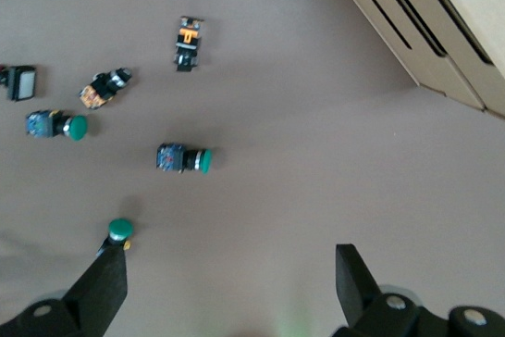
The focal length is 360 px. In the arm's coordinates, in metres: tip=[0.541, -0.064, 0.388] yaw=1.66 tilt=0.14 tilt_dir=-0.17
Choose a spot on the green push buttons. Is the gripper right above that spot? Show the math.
Green push buttons: at (183, 159)
Where the gripper would land: (254, 94)
Offset right in the picture ≈ -0.109 m
Offset up in the picture ≈ -0.096 m
Picture right, in the arm's axes = (cos(yaw), sin(yaw)) = (cos(1.66), sin(1.66)) = (-0.089, 0.996)
Picture up, in the arm's axes = (-sin(yaw), cos(yaw)) = (-0.996, -0.089)
Move = offset right * picture right + offset up * picture up = -0.109 * (-0.089, 0.996) + (-0.096) * (-0.996, -0.089) = (0.105, -0.100) m
Target = tip + move = (0.541, -0.064) + (0.105, -0.100) = (0.646, -0.164) m
Length of the move = sqrt(0.105^2 + (-0.100)^2) = 0.145 m
Lined up (within 0.02 m)? 0.145 >= 0.02, so no
